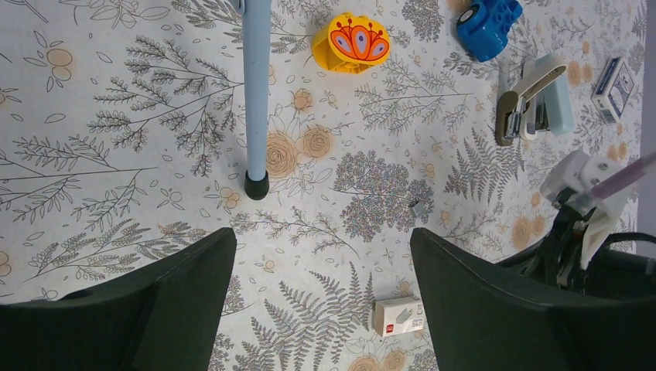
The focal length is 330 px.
- The stapler at (534, 107) width?
- 3.3 inches.
- Determine whether the stapler at (534, 107) or the yellow toy is closer to the camera.
- The yellow toy.
- Please compute the straight-line distance between the stapler at (534, 107) and the yellow toy at (351, 42).
- 11.0 inches.
